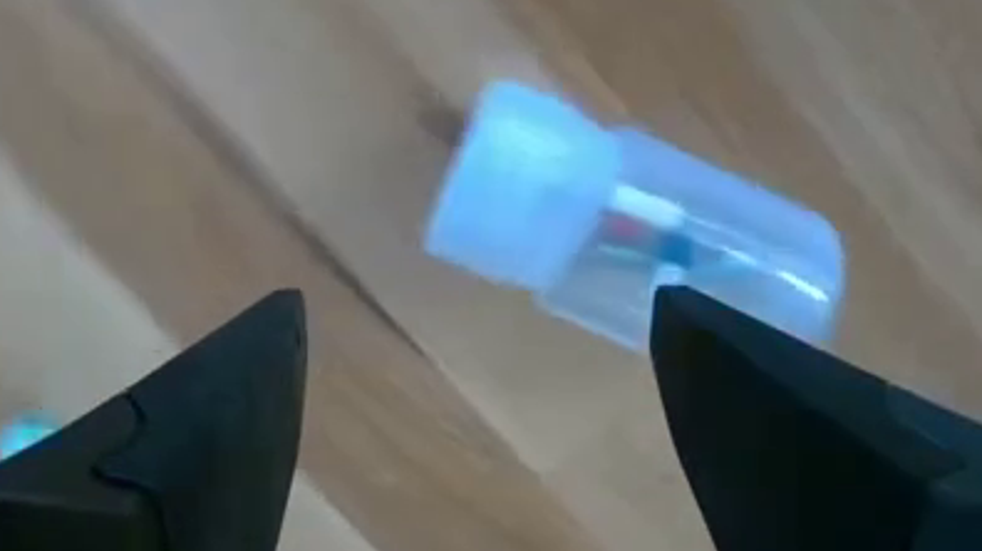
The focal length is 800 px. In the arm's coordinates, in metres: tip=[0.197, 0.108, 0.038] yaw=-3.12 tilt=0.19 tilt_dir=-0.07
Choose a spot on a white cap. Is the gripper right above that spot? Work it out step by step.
White cap: at (517, 140)
Going straight down, the gripper lands at: (519, 191)
Gap right in the image ≈ -0.001 m
Gap up in the image ≈ 0.014 m
Image right, in the arm's axes = (cos(yaw), sin(yaw)) = (cos(-3.12), sin(-3.12)) = (-1.000, -0.022)
Image up, in the arm's axes = (-sin(yaw), cos(yaw)) = (0.022, -1.000)
Move = gap right × image right + gap up × image up = -0.001 × (-1.000, -0.022) + 0.014 × (0.022, -1.000) = (0.001, -0.014) m
New position = tip + move = (0.197, 0.108) + (0.001, -0.014) = (0.198, 0.094) m
Distance to move = √(0.001² + (-0.014)²) = 0.014 m
Lined up (within 0.02 m)? 0.014 < 0.02, so yes
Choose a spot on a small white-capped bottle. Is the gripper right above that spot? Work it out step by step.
Small white-capped bottle: at (611, 232)
Going straight down, the gripper lands at: (519, 191)
Gap right in the image ≈ 0.017 m
Gap up in the image ≈ -0.001 m
Image right, in the arm's axes = (cos(yaw), sin(yaw)) = (cos(-3.12), sin(-3.12)) = (-1.000, -0.022)
Image up, in the arm's axes = (-sin(yaw), cos(yaw)) = (0.022, -1.000)
Move = gap right × image right + gap up × image up = 0.017 × (-1.000, -0.022) + (-0.001) × (0.022, -1.000) = (-0.017, 0.001) m
New position = tip + move = (0.197, 0.108) + (-0.017, 0.001) = (0.180, 0.109) m
Distance to move = √((-0.017)² + 0.001²) = 0.017 m
Lined up (within 0.02 m)? 0.017 < 0.02, so yes
